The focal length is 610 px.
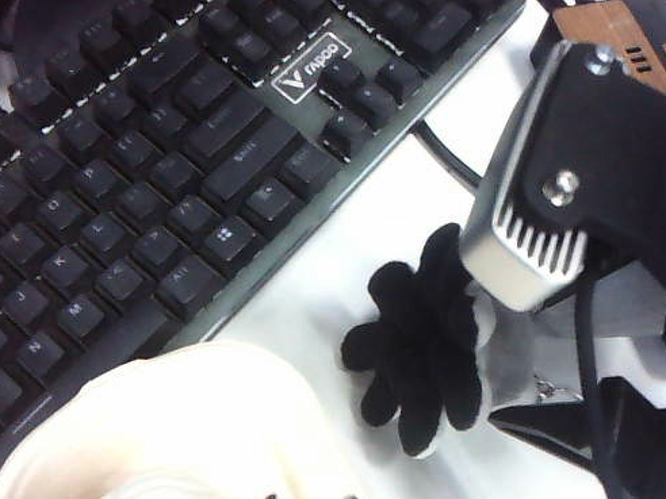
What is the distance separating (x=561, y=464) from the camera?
25.5cm

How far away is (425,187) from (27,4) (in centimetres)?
22.7

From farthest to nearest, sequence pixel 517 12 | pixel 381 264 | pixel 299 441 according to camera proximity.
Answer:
pixel 517 12, pixel 381 264, pixel 299 441

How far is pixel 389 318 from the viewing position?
0.835 ft

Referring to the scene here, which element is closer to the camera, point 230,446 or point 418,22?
point 230,446

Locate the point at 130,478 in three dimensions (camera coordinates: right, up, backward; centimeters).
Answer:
(-7.4, -8.4, -23.0)

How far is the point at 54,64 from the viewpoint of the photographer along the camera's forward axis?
0.273 metres

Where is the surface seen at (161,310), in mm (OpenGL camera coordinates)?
(-66, -24, -244)

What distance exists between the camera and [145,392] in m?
0.227

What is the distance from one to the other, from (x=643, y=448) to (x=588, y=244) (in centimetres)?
6.2

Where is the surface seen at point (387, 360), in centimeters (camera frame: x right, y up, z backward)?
(2.2, -4.5, -24.6)

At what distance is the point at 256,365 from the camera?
0.225 m

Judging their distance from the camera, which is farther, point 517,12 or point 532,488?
point 517,12

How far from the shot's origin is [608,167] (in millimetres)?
134

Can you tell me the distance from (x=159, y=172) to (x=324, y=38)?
107 mm

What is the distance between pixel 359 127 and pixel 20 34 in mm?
184

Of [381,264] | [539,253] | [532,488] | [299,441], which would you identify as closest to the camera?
[539,253]

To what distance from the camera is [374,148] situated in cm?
28.5

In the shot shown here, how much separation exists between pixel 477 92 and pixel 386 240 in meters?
0.103

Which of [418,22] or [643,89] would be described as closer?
[643,89]

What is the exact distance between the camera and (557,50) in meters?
0.151

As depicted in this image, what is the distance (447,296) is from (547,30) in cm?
18.0

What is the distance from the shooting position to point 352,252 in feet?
0.968
